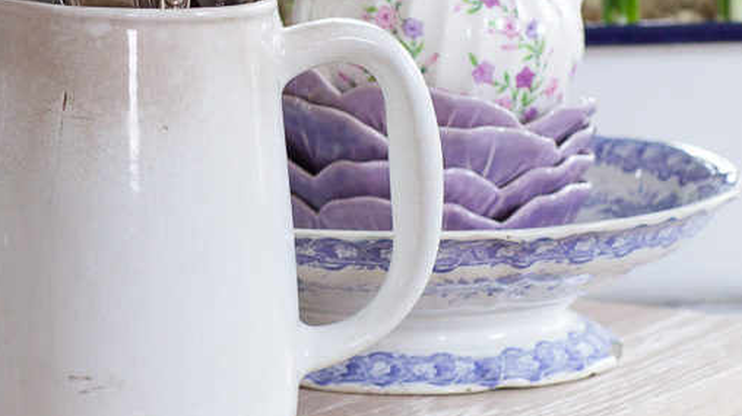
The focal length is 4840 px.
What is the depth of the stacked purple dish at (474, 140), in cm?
157.3
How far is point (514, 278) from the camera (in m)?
1.556
